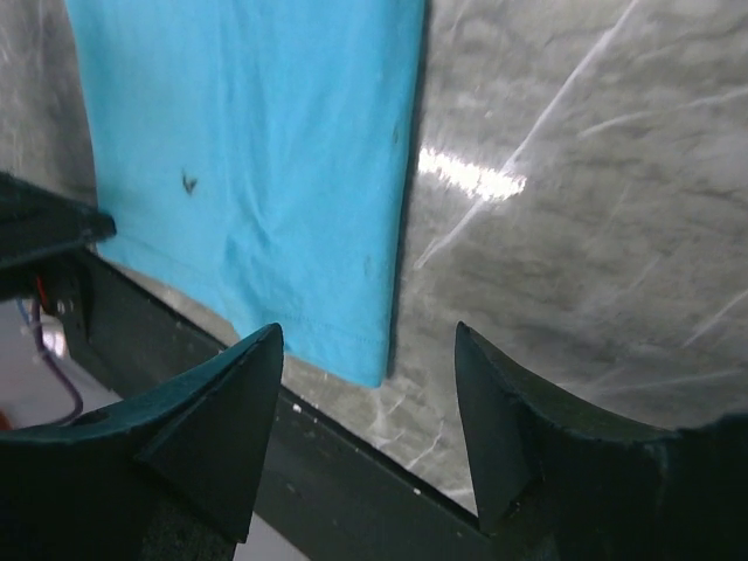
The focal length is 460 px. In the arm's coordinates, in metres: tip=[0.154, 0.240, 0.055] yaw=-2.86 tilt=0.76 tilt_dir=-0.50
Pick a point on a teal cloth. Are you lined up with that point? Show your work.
Teal cloth: pixel (250, 119)
Spot straight below the gripper: (433, 292)
Gap right in the image ~ -0.094 m
Gap up in the image ~ 0.064 m
Image right, in the arm's axes = (cos(yaw), sin(yaw)) = (cos(-2.86), sin(-2.86)) = (-0.961, -0.278)
Image up, in the arm's axes = (-sin(yaw), cos(yaw)) = (0.278, -0.961)
Move = gap right * image right + gap up * image up = -0.094 * (-0.961, -0.278) + 0.064 * (0.278, -0.961) = (0.108, -0.035) m
Goal = tip + move = (0.154, 0.240) + (0.108, -0.035) = (0.262, 0.205) m
Length of the move = sqrt(0.108**2 + (-0.035)**2) = 0.114 m
Lined up (within 0.02 m)? 0.114 >= 0.02, so no
